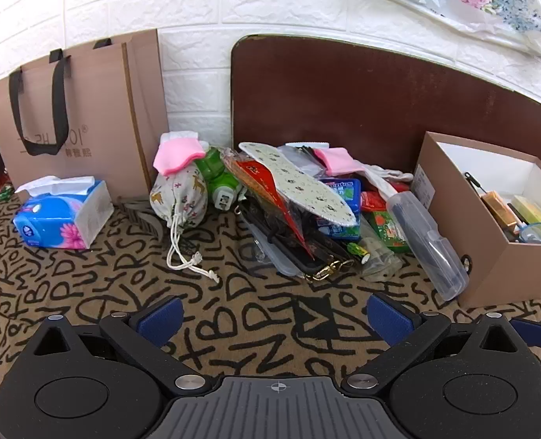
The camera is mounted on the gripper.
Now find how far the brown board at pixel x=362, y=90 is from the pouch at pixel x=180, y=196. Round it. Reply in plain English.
Somewhere around 31 cm.
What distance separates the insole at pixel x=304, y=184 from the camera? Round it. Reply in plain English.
32 cm from the camera.
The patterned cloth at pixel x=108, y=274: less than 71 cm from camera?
yes
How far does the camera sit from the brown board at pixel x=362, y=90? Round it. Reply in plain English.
Roughly 41 cm.
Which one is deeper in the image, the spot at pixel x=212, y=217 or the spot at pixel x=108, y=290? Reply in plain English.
It would be the spot at pixel x=212, y=217.
